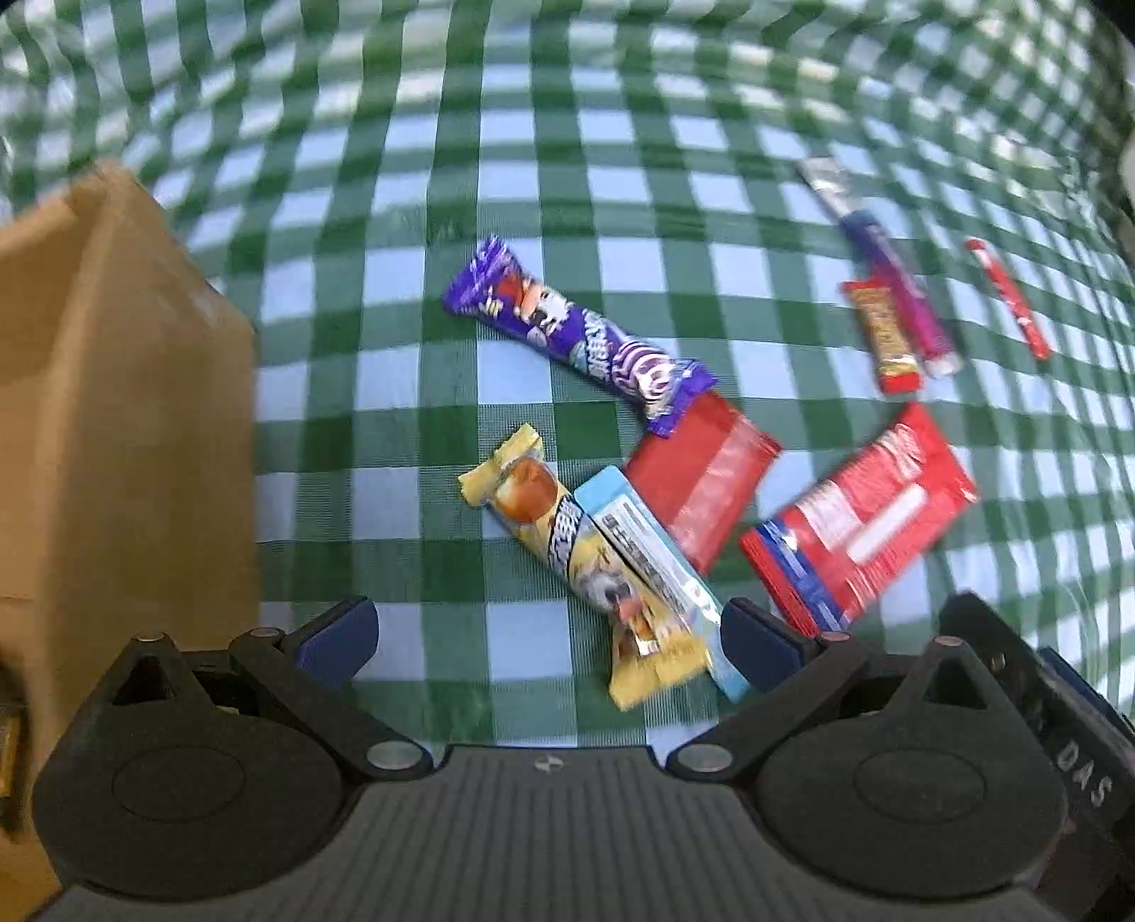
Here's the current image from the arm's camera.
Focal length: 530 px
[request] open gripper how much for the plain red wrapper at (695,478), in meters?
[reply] 0.051 m
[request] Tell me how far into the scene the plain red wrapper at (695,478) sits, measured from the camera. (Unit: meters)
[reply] 0.215 m
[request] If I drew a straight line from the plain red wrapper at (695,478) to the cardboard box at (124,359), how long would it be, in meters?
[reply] 0.212 m
